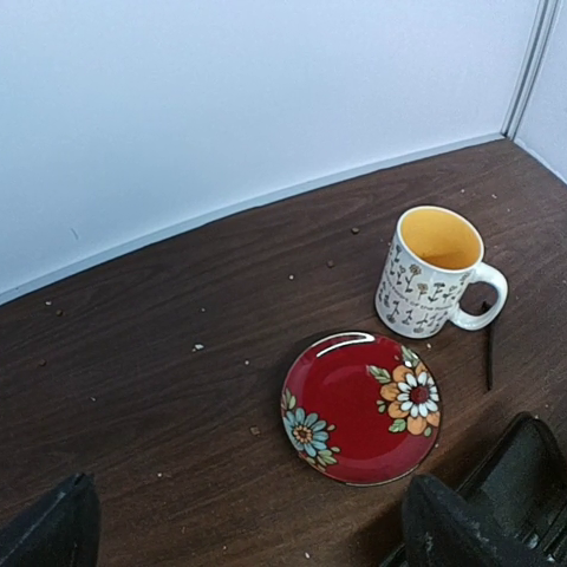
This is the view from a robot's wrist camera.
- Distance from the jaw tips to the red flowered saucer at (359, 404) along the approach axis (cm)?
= 22.7
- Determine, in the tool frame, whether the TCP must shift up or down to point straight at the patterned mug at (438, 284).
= down
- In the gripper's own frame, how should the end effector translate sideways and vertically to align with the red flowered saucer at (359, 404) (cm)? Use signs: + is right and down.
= [10.5, 16.0]
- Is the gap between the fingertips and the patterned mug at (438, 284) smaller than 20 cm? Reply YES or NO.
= NO.
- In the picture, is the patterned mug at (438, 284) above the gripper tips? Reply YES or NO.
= YES.
